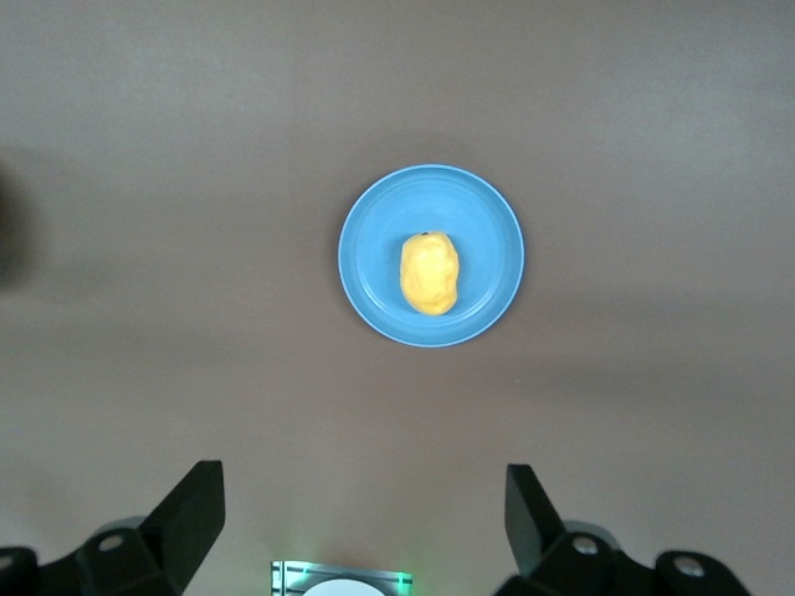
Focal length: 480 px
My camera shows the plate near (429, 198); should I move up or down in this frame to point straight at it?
up
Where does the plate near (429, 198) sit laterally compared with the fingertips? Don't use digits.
right by two inches
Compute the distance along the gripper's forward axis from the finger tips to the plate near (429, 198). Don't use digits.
fifteen inches
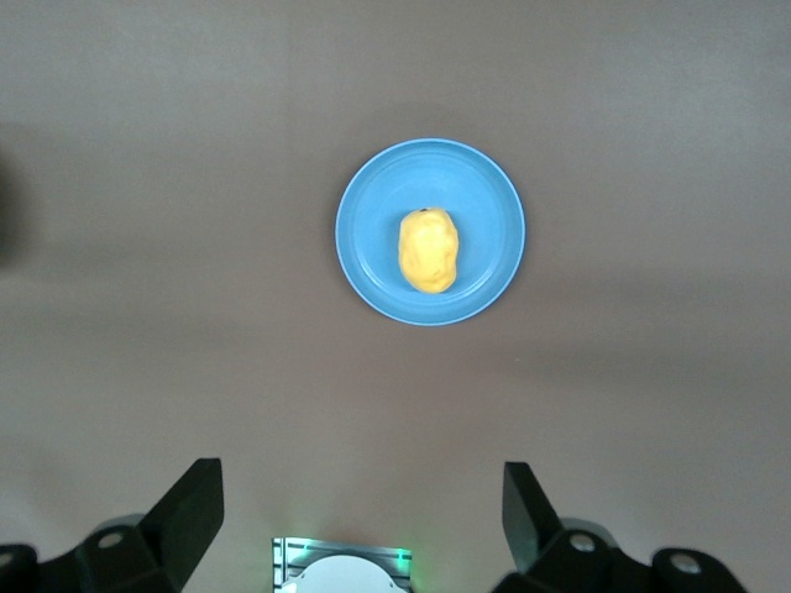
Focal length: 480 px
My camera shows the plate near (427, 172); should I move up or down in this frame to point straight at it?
up
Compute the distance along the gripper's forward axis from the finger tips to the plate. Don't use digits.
fourteen inches
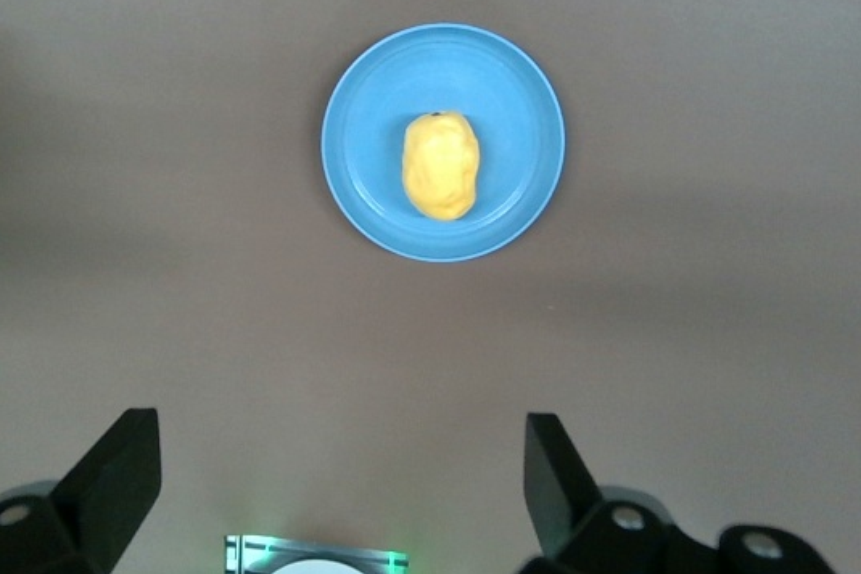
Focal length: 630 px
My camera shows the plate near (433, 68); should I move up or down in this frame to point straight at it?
up
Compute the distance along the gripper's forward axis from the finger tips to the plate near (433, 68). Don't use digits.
fourteen inches
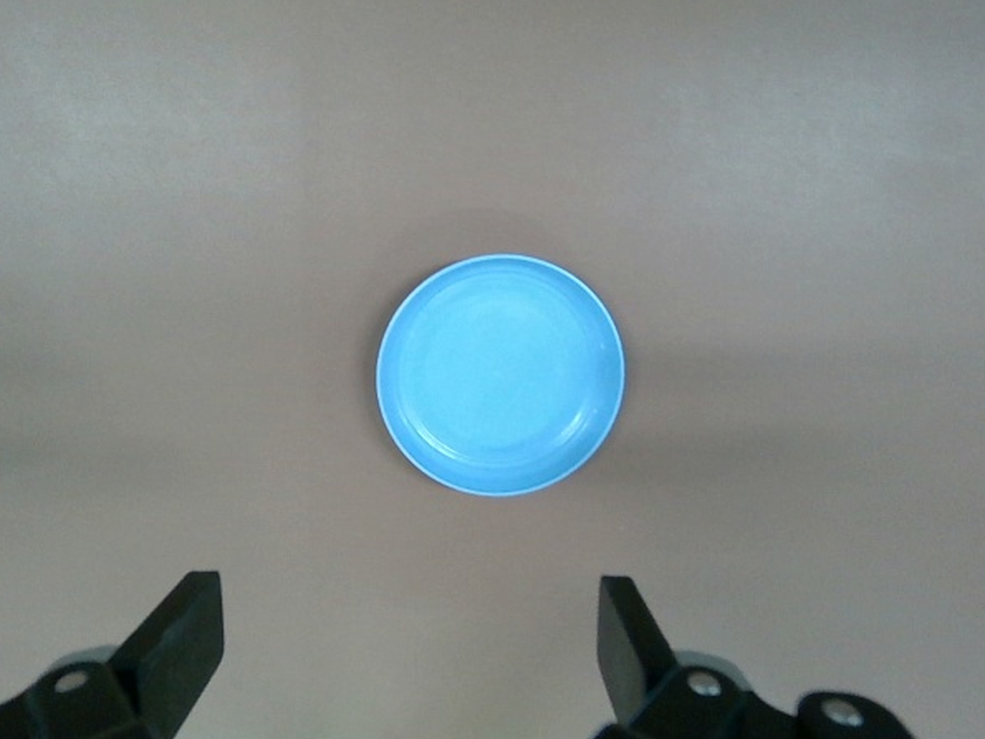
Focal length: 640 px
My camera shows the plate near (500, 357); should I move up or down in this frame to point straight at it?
up
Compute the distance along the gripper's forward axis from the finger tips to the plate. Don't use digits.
fourteen inches
